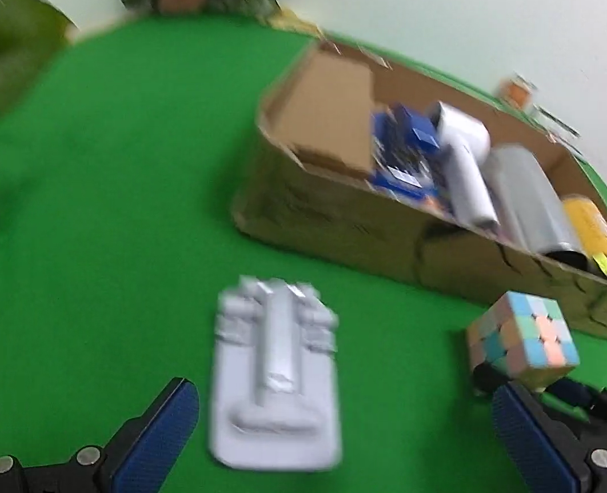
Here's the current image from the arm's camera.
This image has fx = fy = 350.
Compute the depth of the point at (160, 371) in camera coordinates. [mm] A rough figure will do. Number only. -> 182
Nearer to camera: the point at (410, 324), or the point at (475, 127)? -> point at (410, 324)
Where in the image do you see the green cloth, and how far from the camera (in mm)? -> (85, 168), 288 mm
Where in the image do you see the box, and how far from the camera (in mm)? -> (354, 225), 231 mm
